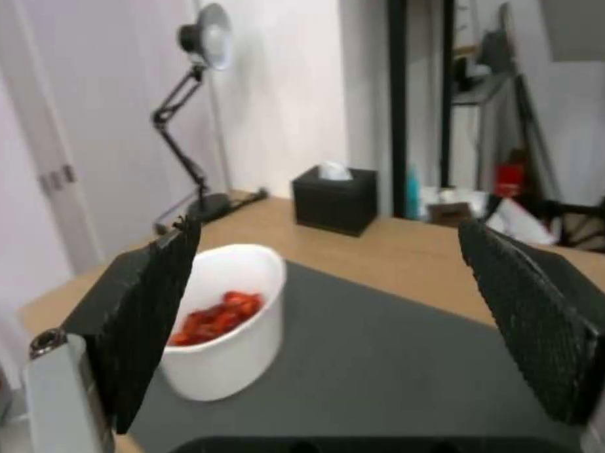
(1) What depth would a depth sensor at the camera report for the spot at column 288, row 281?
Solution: The depth is 0.687 m.
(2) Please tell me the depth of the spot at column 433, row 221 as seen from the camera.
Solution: Roughly 1.100 m from the viewpoint.
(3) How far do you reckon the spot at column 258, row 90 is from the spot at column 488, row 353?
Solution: Somewhere around 0.839 m.
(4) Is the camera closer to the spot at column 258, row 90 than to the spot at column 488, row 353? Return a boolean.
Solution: False
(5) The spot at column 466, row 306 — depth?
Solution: Looks like 0.547 m.
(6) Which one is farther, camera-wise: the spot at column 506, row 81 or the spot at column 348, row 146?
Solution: The spot at column 506, row 81.
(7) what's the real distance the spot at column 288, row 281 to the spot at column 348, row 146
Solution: Around 0.369 m, point to point.
